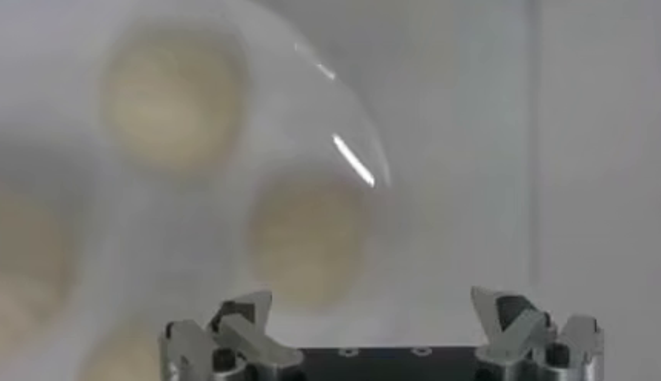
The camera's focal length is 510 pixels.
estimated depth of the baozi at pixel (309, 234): 35 cm
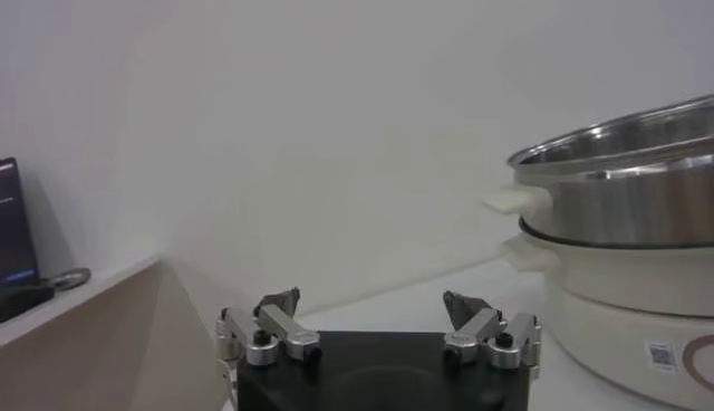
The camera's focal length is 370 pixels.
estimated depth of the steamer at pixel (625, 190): 27 cm
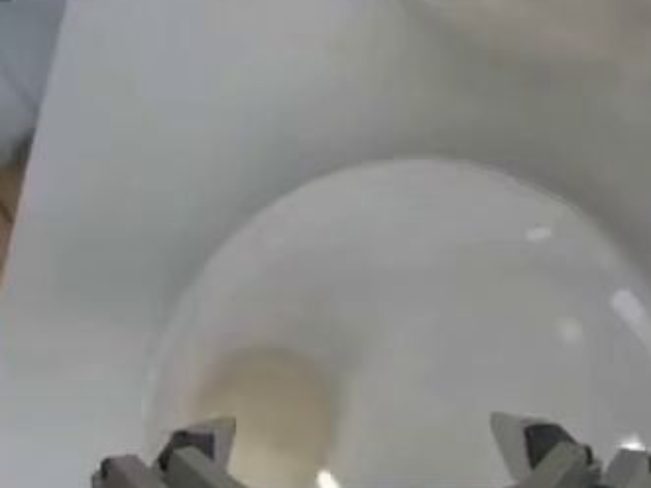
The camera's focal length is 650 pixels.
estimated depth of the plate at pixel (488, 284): 38 cm
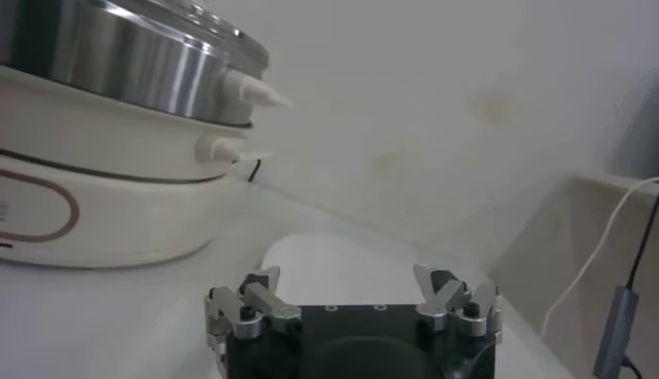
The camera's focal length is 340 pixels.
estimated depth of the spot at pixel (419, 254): 65 cm
